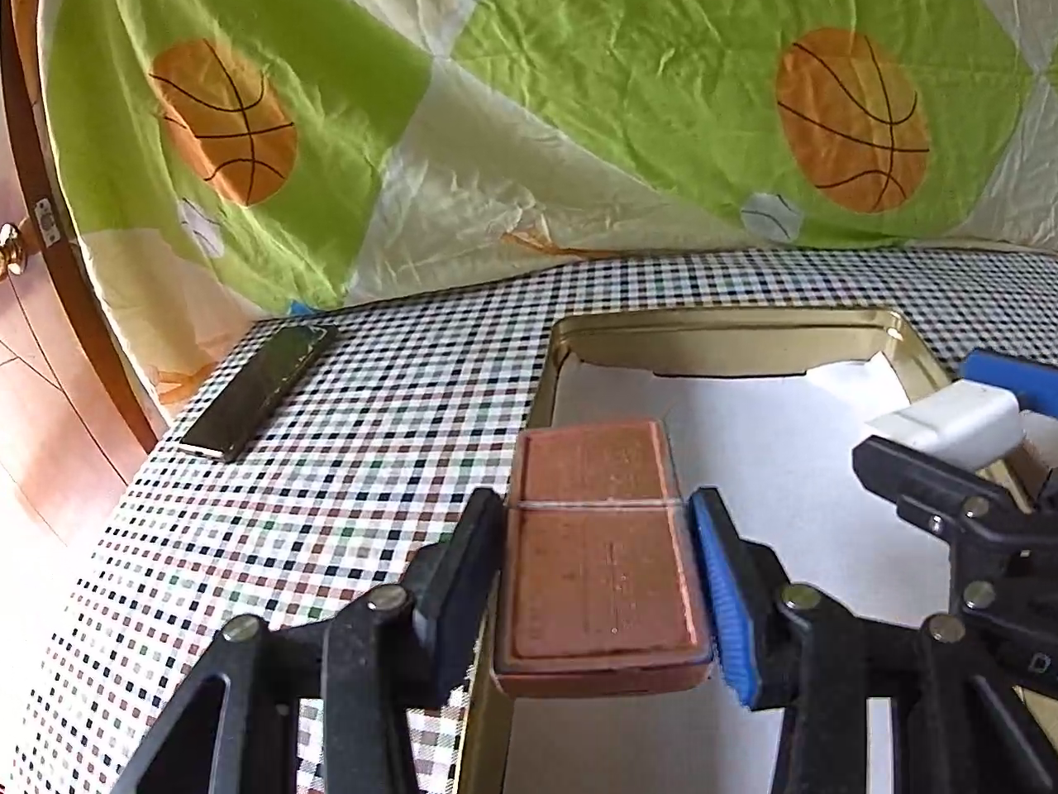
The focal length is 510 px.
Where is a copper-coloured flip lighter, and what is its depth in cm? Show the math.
Position in the image: (595, 552)
Edges: (503, 564), (692, 554)
Size in pixels = sqrt((692 - 503)**2 + (564 - 554)**2) = 189 px
True size ~ 4.0 cm
Distance = focal length * true size / size in pixels = 510 * 4.0 / 189 = 10.8 cm
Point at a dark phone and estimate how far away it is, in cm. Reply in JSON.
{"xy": [259, 390], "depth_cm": 32.4}
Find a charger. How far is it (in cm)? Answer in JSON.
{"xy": [944, 423], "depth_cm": 12.4}
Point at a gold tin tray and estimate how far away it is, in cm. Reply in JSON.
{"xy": [741, 323], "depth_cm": 26.6}
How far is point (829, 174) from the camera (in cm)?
35.7
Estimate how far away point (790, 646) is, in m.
0.069
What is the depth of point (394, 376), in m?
0.331
